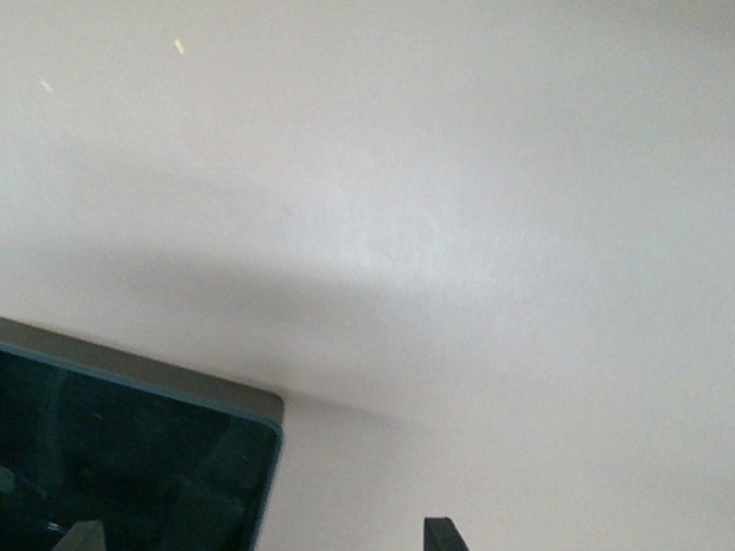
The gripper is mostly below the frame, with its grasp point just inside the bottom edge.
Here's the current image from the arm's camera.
* **sideways offset of the box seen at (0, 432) from fingertips:** Left 9.8 in.
* **fingertip plane to the box:** 12.0 in.
